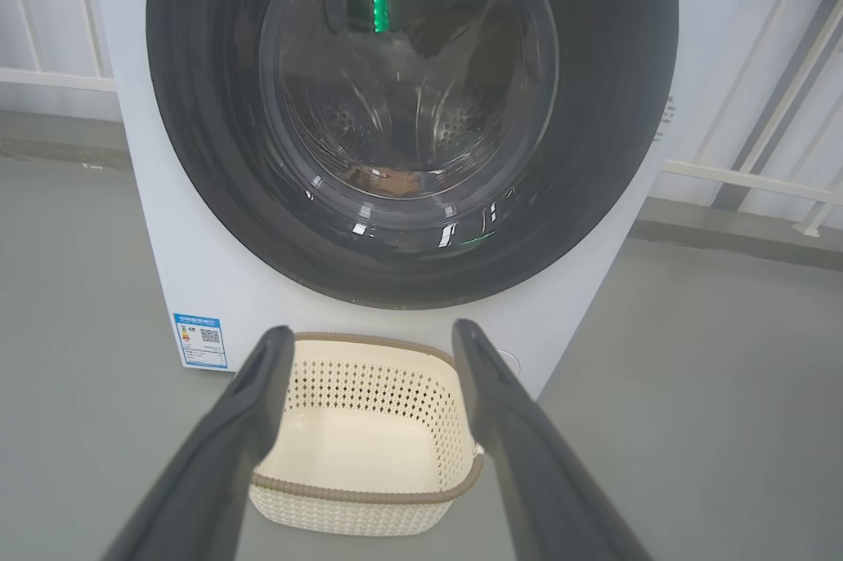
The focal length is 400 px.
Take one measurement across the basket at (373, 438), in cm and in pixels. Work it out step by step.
Actual span ≈ 22.8 cm
Opposite edges: (354, 534), (393, 340)
Apparent span = √((393 − 354)² + (534 − 340)²) = 198 px
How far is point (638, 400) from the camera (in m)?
0.69
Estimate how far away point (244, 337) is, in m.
0.57
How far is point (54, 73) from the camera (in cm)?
101.6
